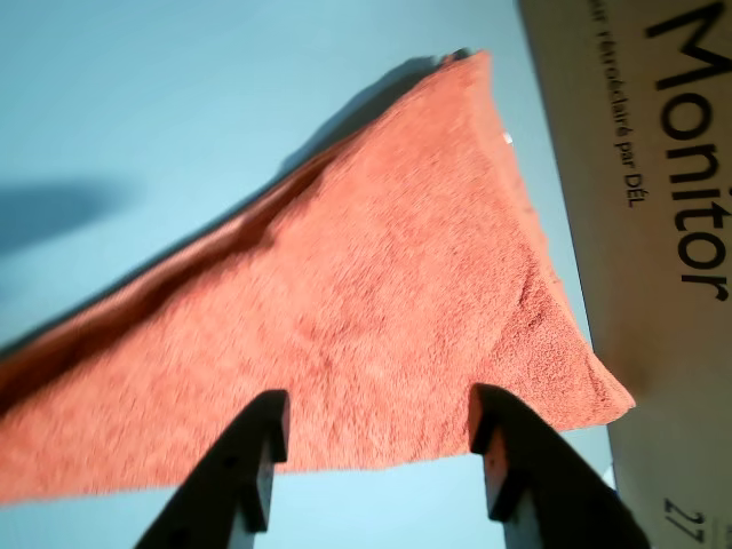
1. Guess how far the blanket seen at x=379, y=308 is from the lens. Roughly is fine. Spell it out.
Two hundred thirty-eight millimetres.
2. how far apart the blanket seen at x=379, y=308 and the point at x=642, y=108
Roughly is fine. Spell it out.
One hundred one millimetres.
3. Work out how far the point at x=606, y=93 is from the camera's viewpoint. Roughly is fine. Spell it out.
Two hundred thirty-two millimetres.
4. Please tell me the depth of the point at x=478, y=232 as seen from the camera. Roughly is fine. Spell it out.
Two hundred fifty-three millimetres.
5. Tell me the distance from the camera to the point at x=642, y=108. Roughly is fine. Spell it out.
Two hundred twenty millimetres.
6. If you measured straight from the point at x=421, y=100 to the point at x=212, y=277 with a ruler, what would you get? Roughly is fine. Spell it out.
Eighty-one millimetres.
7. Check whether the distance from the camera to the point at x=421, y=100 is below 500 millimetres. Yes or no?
Yes.
